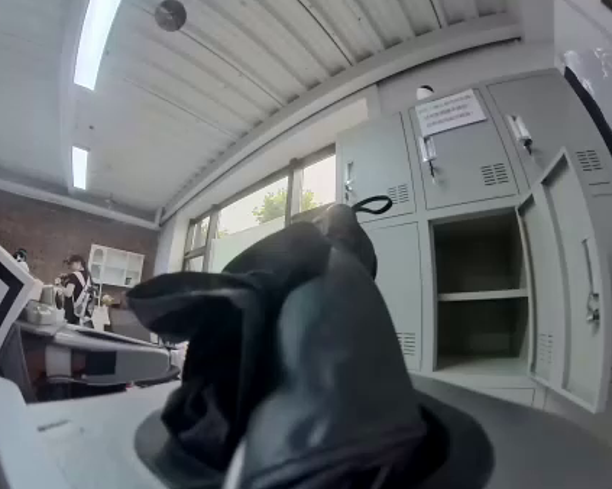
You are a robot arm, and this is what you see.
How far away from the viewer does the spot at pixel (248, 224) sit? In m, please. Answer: 2.708 meters
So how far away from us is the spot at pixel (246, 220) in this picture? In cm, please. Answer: 276.0 centimeters
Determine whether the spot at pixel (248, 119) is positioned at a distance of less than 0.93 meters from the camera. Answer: no
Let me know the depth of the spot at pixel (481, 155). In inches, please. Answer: 20.4 inches
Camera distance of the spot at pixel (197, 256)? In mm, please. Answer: 3368 millimeters
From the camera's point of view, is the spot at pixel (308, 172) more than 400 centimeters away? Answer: no
